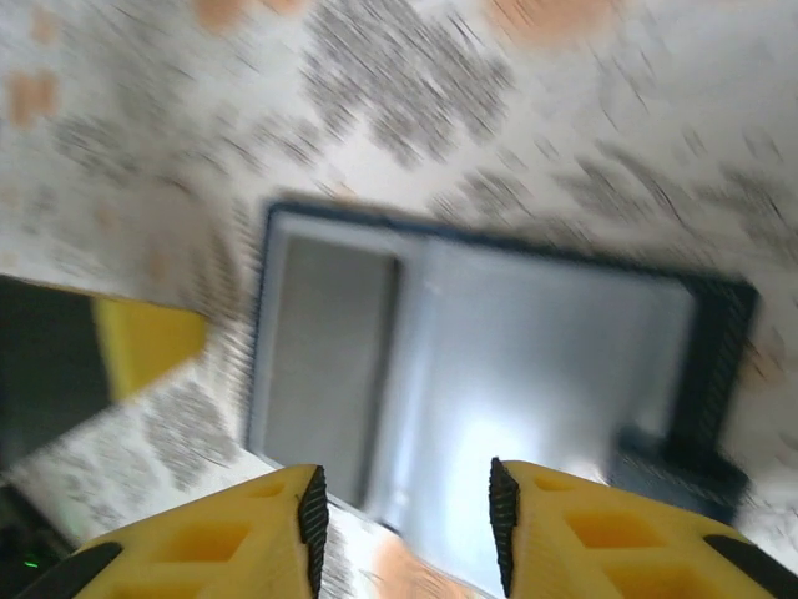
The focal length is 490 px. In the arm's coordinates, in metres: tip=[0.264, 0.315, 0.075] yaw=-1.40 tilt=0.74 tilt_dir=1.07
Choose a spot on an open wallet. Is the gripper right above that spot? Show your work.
Open wallet: at (549, 362)
Going straight down, the gripper lands at: (515, 424)
Gap right in the picture ≈ 0.011 m
Gap up in the picture ≈ 0.018 m
Picture right, in the arm's axes = (cos(yaw), sin(yaw)) = (cos(-1.40), sin(-1.40)) = (0.170, -0.985)
Picture up, in the arm's axes = (-sin(yaw), cos(yaw)) = (0.985, 0.170)
Move = gap right · picture right + gap up · picture up = 0.011 · (0.170, -0.985) + 0.018 · (0.985, 0.170) = (0.020, -0.008) m
New position = tip + move = (0.264, 0.315) + (0.020, -0.008) = (0.284, 0.307) m
Length of the move = √(0.020² + (-0.008)²) = 0.022 m
Lined up (within 0.02 m)? 0.022 ≥ 0.02, so no
